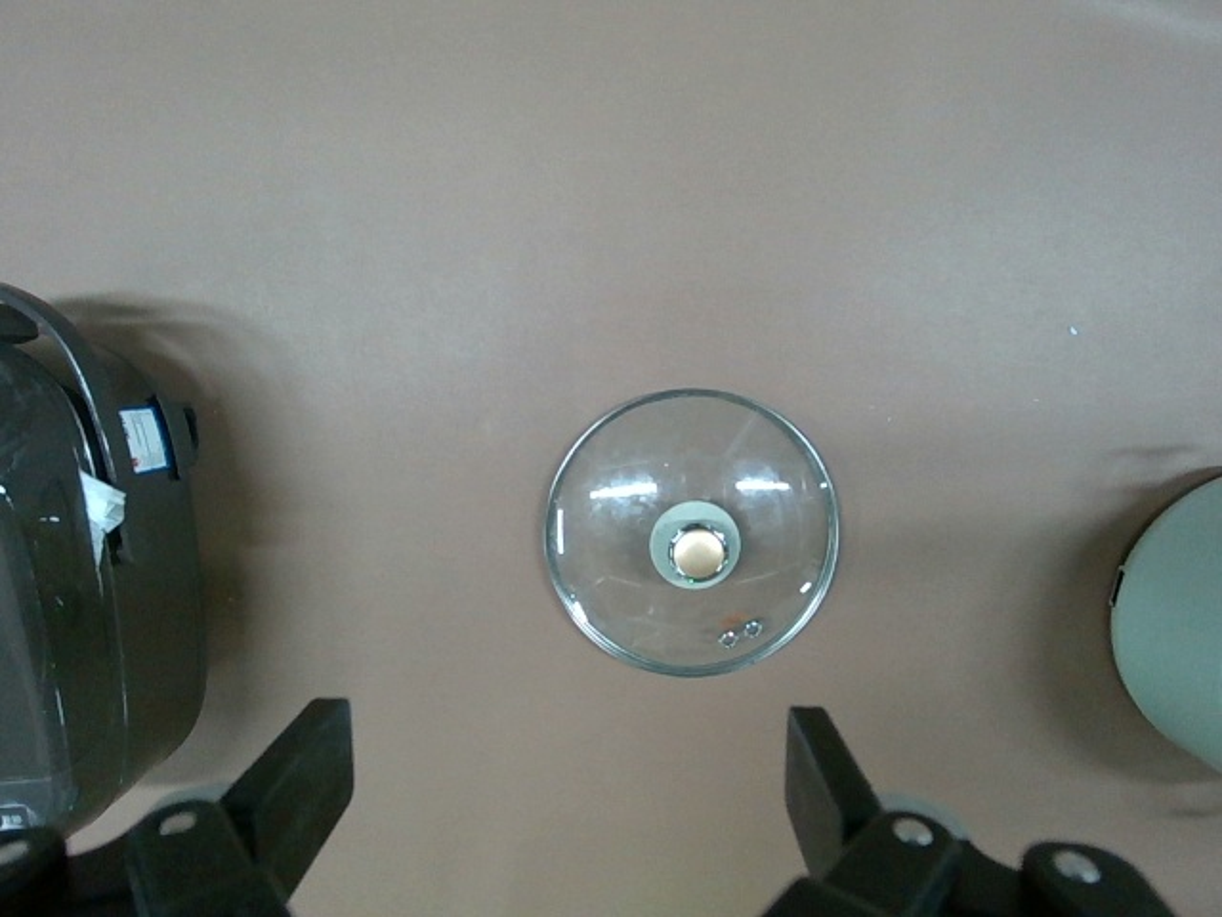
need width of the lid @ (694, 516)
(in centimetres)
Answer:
24 centimetres
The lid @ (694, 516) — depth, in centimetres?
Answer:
57 centimetres
